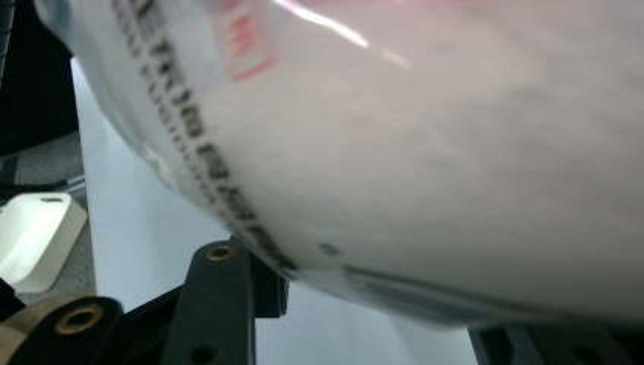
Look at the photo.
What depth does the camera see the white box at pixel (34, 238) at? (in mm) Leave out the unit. 915
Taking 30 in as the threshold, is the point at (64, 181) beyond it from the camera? Yes
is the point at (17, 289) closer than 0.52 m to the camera No
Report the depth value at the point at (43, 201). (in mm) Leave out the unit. 1001
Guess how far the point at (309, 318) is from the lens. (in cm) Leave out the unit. 15.0
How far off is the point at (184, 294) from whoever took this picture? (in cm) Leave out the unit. 6.5
